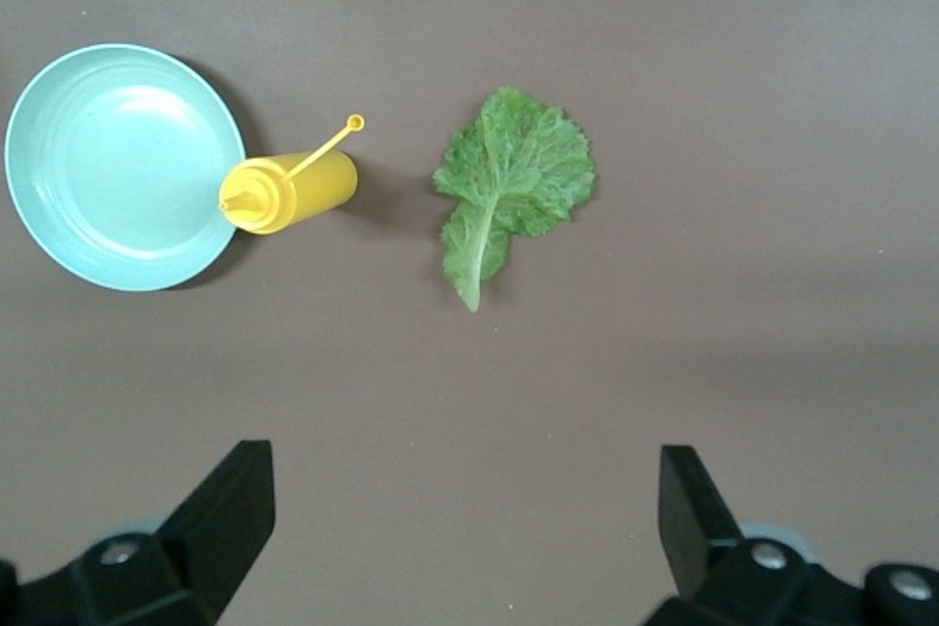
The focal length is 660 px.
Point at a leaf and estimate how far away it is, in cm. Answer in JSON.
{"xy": [517, 167], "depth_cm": 52.1}
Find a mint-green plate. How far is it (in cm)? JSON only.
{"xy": [125, 145], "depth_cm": 53.9}
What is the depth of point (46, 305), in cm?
57.1
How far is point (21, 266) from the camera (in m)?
0.566
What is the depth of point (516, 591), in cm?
59.5
